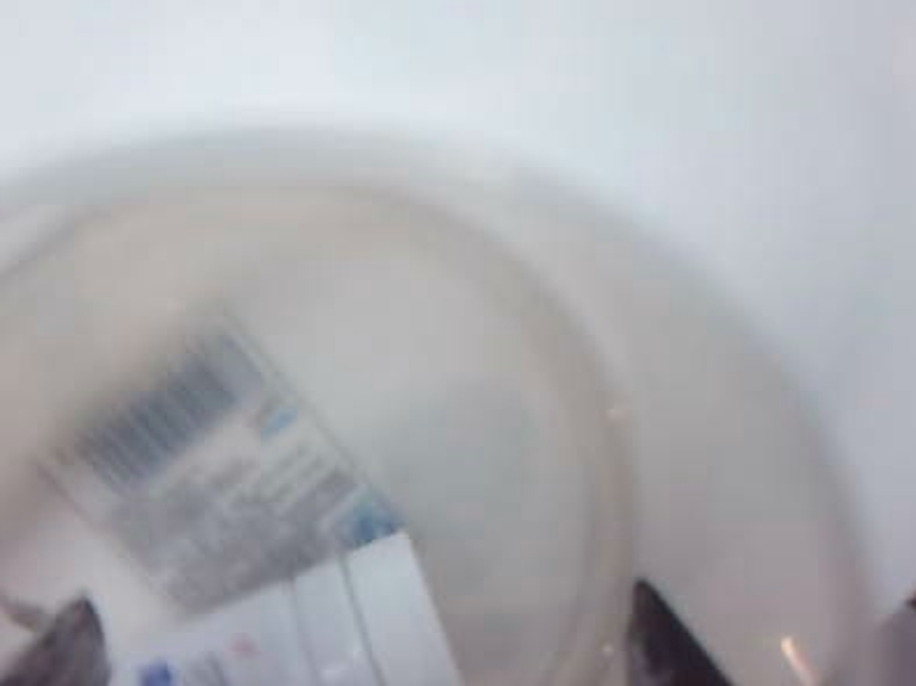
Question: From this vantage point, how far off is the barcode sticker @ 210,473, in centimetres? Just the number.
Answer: 18.9

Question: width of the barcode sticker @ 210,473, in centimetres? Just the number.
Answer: 4.0

